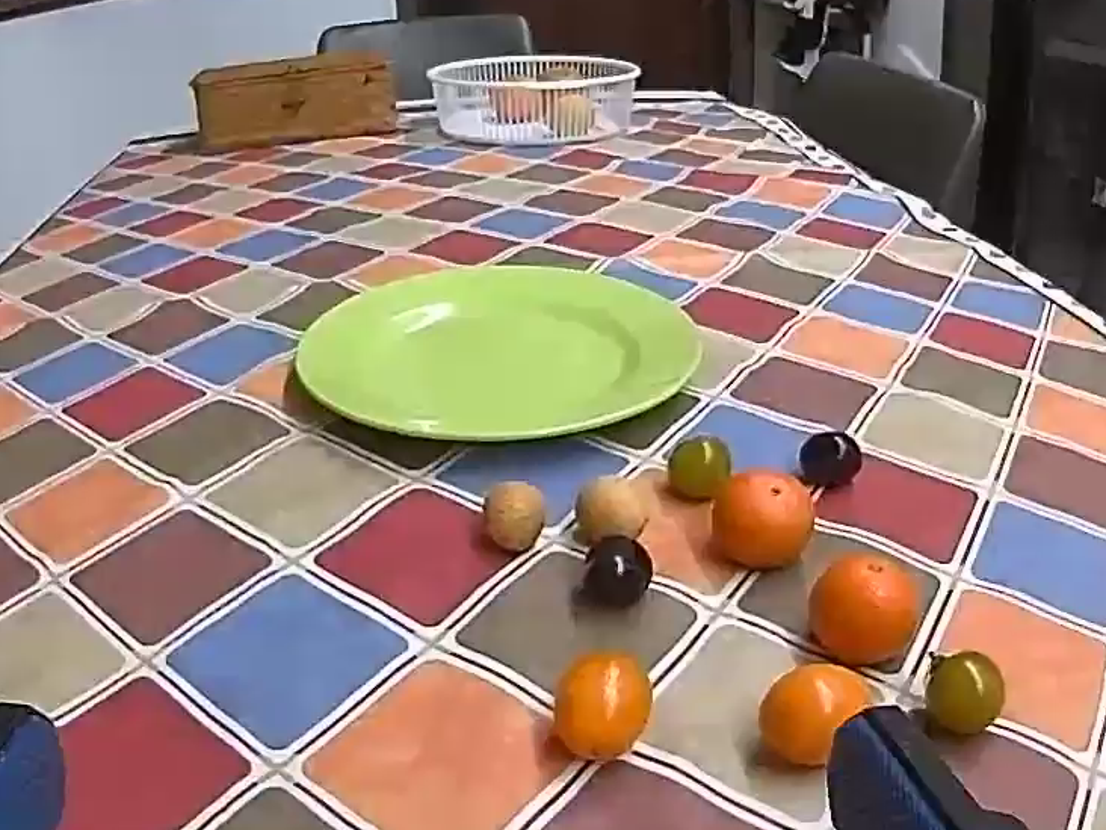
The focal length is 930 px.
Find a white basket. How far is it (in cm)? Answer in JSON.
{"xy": [534, 99], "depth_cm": 100.1}
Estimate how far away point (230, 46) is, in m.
2.004
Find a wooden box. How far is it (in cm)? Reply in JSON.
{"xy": [295, 99], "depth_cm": 109.8}
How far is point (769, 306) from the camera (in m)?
0.581
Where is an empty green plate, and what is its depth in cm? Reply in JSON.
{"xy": [496, 348], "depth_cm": 53.4}
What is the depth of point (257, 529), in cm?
39.9
